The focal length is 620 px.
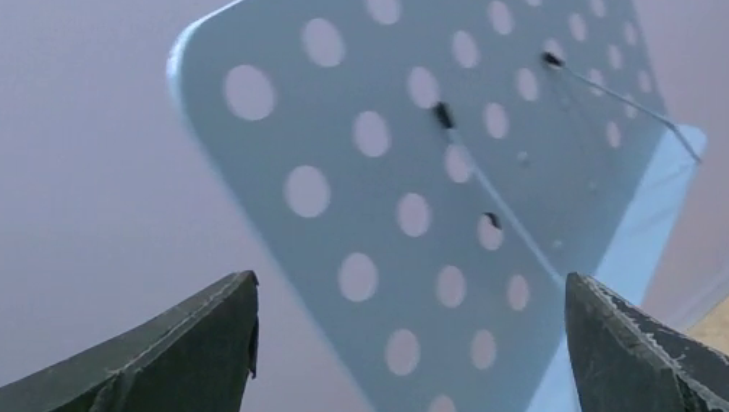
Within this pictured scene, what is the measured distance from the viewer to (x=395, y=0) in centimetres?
28.6

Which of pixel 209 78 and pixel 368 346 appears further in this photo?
pixel 368 346

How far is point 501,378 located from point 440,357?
5.1 centimetres

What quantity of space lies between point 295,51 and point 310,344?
515 mm

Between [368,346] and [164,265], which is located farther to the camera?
[164,265]

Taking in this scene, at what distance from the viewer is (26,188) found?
52.5cm

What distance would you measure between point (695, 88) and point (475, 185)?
0.65m

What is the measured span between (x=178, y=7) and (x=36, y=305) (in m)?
0.27

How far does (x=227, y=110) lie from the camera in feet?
0.74

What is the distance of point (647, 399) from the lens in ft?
0.28

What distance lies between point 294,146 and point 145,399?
15.8 cm

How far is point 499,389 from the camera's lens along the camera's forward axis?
0.32 meters

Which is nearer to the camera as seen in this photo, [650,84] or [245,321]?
[245,321]

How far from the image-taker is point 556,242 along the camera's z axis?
0.37 m

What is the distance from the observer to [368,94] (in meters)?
0.27

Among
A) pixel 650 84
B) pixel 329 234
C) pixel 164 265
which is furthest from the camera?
pixel 164 265

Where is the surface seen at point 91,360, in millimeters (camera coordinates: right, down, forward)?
(-40, 23, 98)

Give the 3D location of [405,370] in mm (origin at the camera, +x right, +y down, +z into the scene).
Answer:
(19, 72, 274)

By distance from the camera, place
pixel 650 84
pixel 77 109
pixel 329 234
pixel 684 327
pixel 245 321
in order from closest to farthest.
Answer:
pixel 245 321 < pixel 329 234 < pixel 650 84 < pixel 77 109 < pixel 684 327

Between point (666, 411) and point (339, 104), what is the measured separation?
0.659ft

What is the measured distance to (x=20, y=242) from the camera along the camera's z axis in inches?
20.96

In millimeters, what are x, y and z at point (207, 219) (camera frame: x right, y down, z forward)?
(-141, 11, 590)

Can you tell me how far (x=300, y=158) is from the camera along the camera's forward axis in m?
0.25
